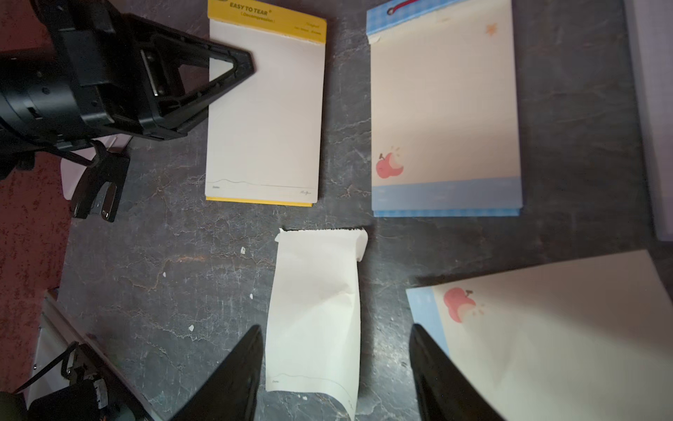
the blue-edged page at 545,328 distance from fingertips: 5.0 inches
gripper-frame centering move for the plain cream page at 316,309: 0.6 inches left / 3.0 inches down
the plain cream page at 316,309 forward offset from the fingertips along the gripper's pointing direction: 3.2 inches
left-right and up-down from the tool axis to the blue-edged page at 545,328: 4.7 inches right / 1.2 inches down
